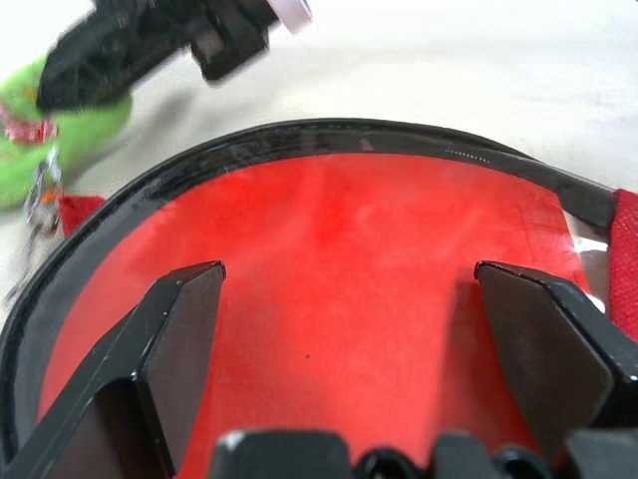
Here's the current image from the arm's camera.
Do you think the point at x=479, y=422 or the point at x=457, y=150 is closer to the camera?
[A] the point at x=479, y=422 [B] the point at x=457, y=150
[A]
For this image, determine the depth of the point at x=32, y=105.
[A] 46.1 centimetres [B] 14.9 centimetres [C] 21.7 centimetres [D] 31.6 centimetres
[B]
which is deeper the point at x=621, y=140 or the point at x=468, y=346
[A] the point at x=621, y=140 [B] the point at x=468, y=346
[A]
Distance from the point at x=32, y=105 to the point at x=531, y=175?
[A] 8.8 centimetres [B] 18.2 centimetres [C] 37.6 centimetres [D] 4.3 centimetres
[B]
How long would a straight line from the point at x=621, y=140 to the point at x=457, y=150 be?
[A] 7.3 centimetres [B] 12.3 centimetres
[A]
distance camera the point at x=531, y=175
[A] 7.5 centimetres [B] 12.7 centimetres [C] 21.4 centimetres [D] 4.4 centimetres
[B]
